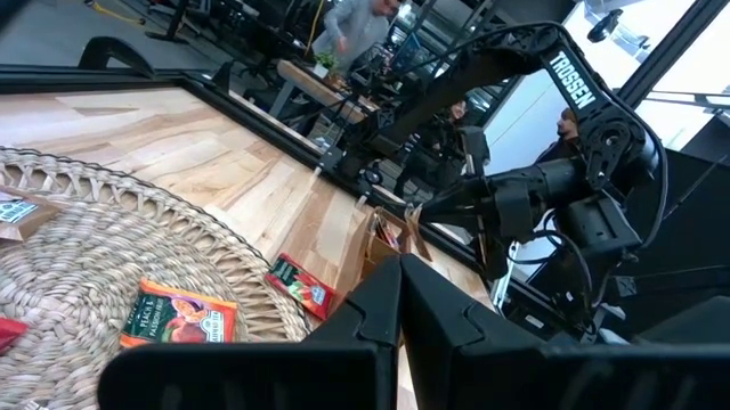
Input: From the camera, how far is point (419, 206)? Tell me briefly.
Output: Point (419, 206) sits 46.1 cm from the camera.
Input: For this image, determine the depth of point (40, 388). Tell me briefly.
Output: The distance between the lens and point (40, 388) is 18.9 cm.
Input: Work out how far point (601, 235) is from the camera's viewpoint. Tell me briefly.
Output: Point (601, 235) is at a depth of 38.2 cm.
Input: Estimate the depth separation of point (503, 126) relative to point (549, 305). Tell me briefly.
Output: The additional distance from the camera to point (503, 126), beyond point (549, 305), is 228.7 cm.
